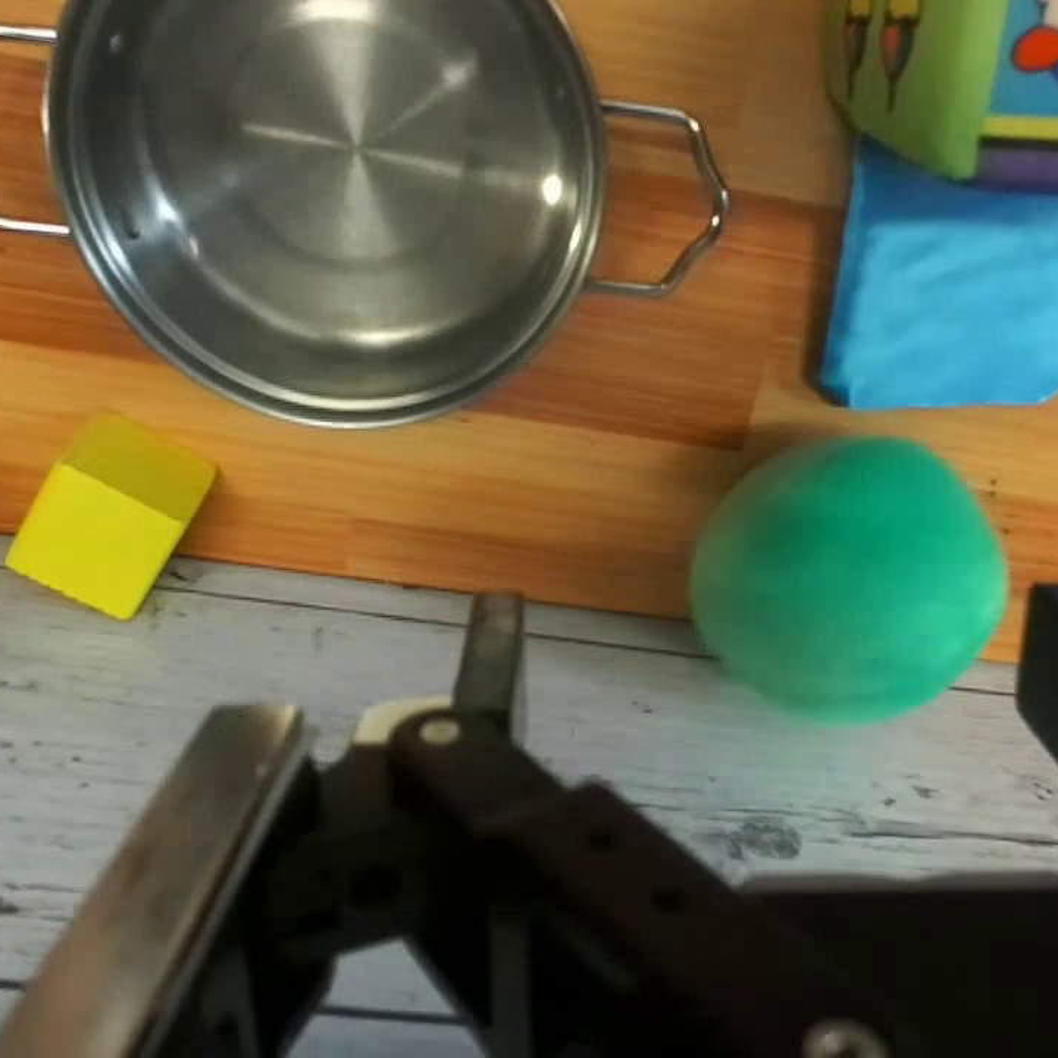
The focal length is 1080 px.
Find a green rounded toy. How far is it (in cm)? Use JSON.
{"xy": [851, 582], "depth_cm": 21.9}
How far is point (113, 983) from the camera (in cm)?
8.0
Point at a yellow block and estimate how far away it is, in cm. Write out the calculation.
Position in the image: (110, 513)
Edge pixels: (66, 597), (156, 432)
Span in the image = √((156 - 66)² + (597 - 432)²) = 188 px
Actual span ≈ 4.2 cm
Depth = focal length · actual span / span in the image = 1080 · 4.2 / 188 = 24.1 cm
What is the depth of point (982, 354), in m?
0.246
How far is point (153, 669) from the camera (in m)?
0.227
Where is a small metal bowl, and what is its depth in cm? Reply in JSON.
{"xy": [335, 191], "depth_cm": 22.3}
